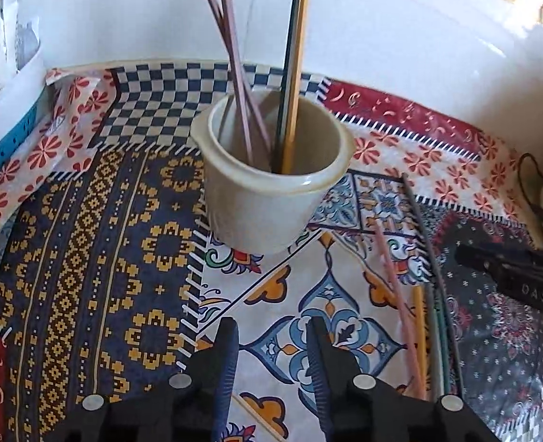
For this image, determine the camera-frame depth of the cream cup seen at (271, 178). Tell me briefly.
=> Around 14.5 centimetres.
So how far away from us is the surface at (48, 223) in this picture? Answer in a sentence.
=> The depth is 20.3 centimetres.
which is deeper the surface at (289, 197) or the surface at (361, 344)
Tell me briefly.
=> The surface at (361, 344).
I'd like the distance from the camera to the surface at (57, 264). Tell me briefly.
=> About 18.7 centimetres from the camera.
